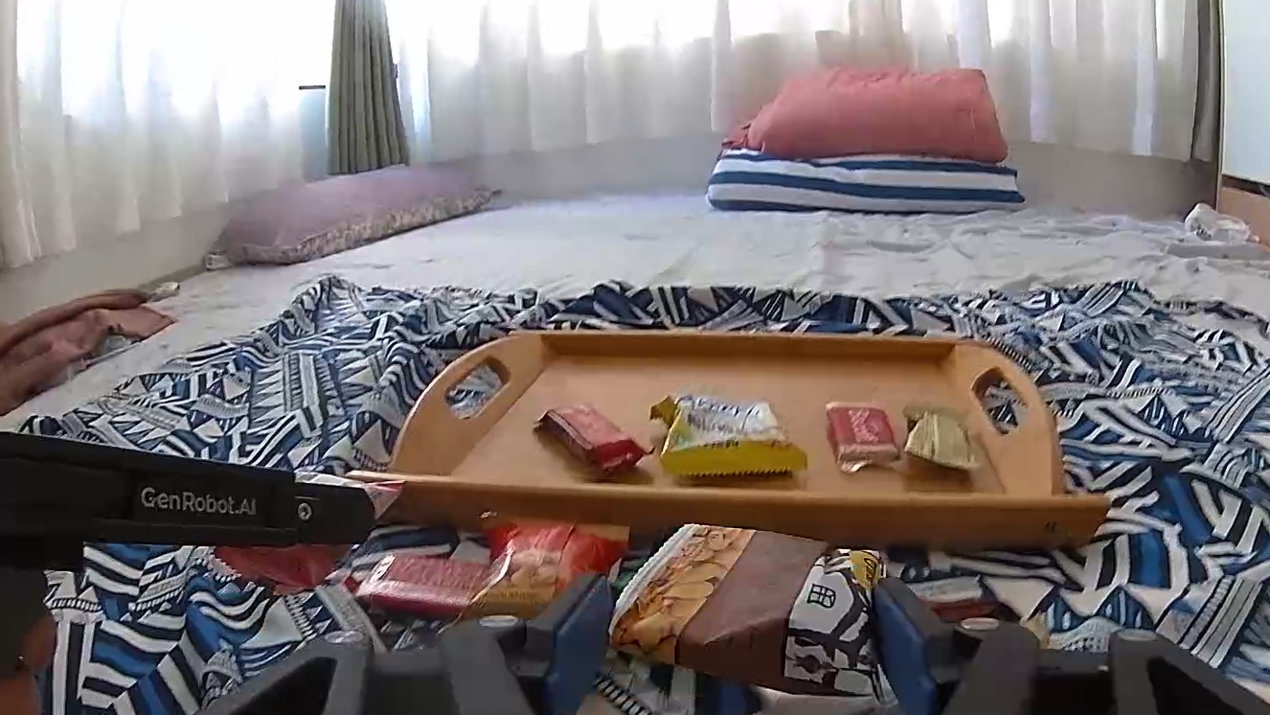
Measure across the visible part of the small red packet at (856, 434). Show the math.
Real size ≈ 3.9 cm
Endpoints: (827, 437), (895, 431)
Size in pixels = √((895 - 827)² + (437 - 431)²) = 68 px
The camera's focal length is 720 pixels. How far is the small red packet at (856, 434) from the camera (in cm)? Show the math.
Depth = focal length · real size / size in pixels = 720 · 3.9 / 68 = 41.3 cm
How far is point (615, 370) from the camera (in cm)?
51.9
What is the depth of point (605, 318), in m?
0.621
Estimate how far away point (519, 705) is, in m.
0.072
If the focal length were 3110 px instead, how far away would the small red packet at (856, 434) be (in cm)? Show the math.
Depth = focal length · real size / size in pixels = 3110 · 3.9 / 68 = 178.4 cm
